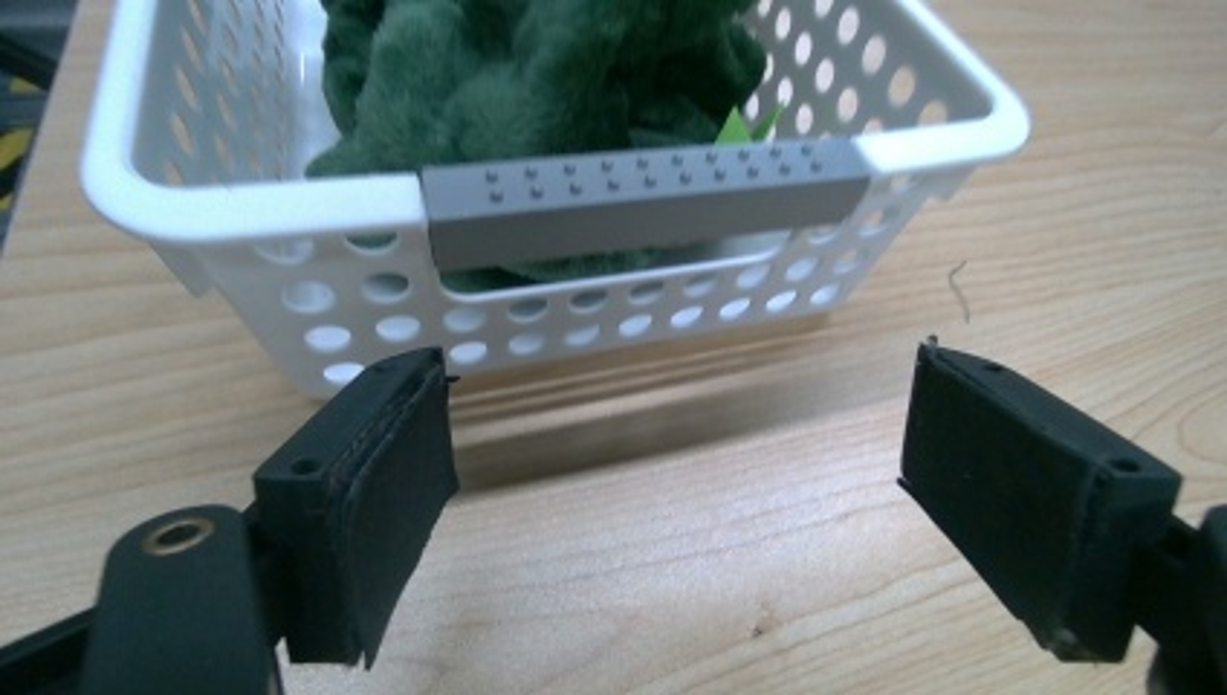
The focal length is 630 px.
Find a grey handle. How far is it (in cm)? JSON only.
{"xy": [646, 204], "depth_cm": 10.4}
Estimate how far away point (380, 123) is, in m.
0.140
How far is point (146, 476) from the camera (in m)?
0.141
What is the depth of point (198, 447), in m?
0.146
